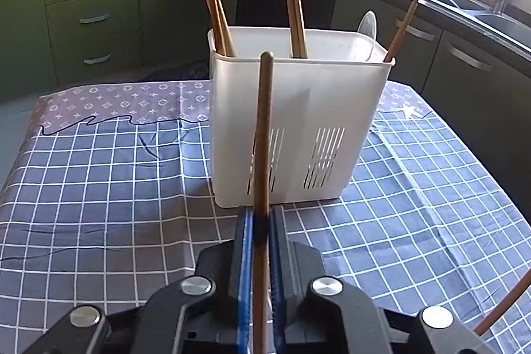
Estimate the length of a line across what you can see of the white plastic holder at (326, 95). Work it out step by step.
Real span ≈ 13.5 cm
Opposite edges: (210, 117), (374, 114)
Span in pixels = sqrt((374 - 210)^2 + (117 - 114)^2) = 164 px
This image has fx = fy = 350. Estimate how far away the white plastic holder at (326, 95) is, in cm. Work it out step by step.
Depth = focal length * real span / span in pixels = 350 * 13.5 / 164 = 28.8 cm
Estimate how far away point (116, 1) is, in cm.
152.2
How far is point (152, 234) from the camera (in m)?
0.297
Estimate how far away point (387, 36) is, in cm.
96.1
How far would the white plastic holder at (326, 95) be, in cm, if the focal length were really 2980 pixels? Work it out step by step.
Depth = focal length * real span / span in pixels = 2980 * 13.5 / 164 = 245.3 cm
